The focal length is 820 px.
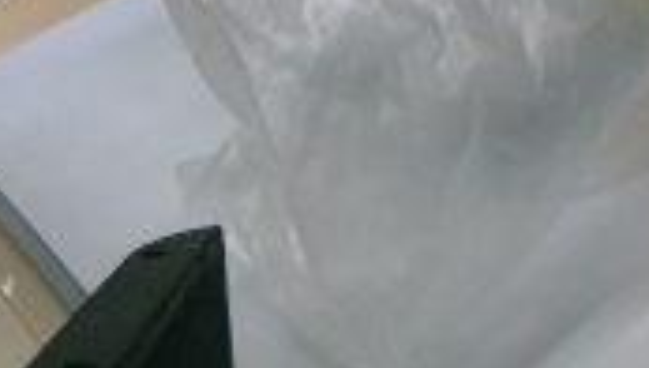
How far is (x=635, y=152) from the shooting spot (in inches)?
10.66

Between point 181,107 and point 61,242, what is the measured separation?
0.075 metres

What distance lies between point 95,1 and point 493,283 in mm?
290

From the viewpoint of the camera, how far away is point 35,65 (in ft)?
1.239

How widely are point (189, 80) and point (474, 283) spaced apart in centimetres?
16.8

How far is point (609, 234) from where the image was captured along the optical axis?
9.95 inches

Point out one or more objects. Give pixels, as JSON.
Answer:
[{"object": "bag", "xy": [463, 16]}]

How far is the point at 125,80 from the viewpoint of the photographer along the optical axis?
1.174ft

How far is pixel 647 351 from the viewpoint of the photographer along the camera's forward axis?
0.221 meters

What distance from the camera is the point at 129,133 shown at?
331 mm

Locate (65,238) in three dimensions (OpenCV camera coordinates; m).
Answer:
(-0.089, 0.019, 0.295)

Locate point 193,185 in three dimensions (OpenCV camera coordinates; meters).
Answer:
(-0.046, 0.001, 0.302)

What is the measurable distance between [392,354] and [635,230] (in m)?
0.089

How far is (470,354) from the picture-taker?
231 millimetres

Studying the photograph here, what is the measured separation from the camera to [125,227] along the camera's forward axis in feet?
0.964
